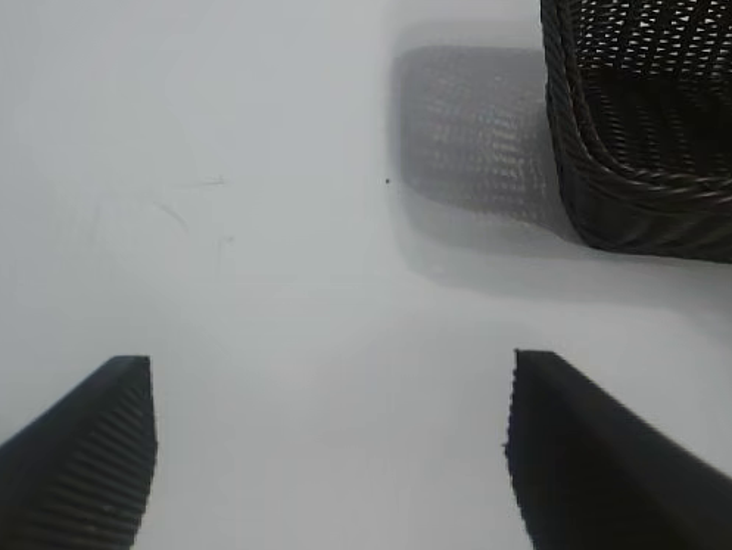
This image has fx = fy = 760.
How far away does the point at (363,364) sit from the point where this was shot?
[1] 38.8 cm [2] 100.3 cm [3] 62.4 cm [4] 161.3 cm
1
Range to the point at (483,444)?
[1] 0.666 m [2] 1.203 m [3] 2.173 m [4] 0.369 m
4
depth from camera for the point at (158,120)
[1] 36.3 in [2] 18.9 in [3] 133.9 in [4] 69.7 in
2
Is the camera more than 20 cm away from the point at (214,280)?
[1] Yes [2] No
1
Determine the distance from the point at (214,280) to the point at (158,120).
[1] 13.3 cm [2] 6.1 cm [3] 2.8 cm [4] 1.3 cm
1
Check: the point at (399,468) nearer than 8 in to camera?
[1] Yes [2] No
2
